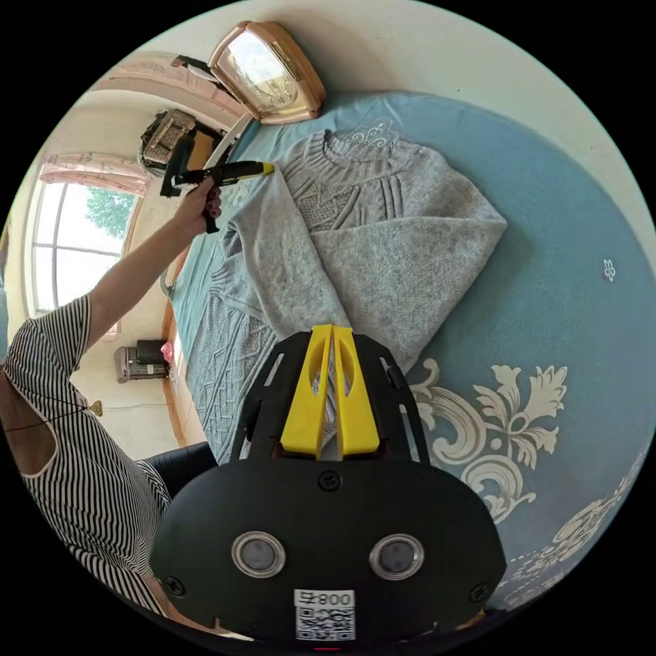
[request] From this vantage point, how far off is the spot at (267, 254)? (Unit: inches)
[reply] about 11.3 inches
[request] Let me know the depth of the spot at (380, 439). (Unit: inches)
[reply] about 2.4 inches
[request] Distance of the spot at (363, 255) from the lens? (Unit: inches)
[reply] about 7.8 inches
